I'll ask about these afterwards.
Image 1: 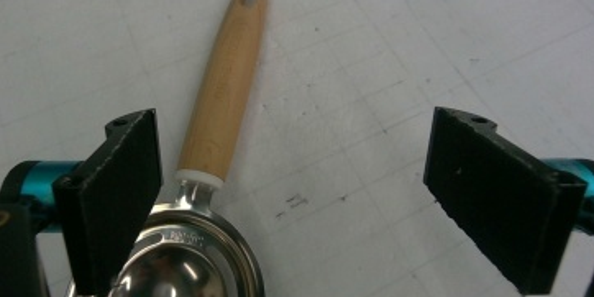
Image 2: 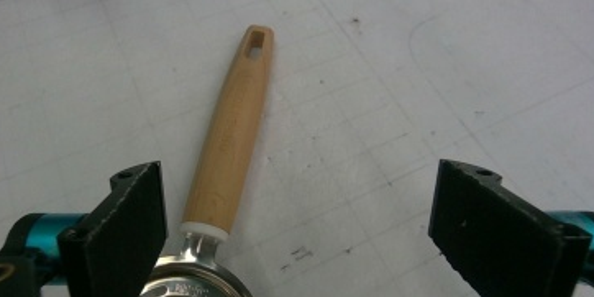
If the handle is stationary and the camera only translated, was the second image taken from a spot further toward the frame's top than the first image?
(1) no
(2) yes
(2) yes
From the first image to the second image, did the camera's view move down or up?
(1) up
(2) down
(1) up
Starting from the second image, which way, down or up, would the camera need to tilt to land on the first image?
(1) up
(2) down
(2) down
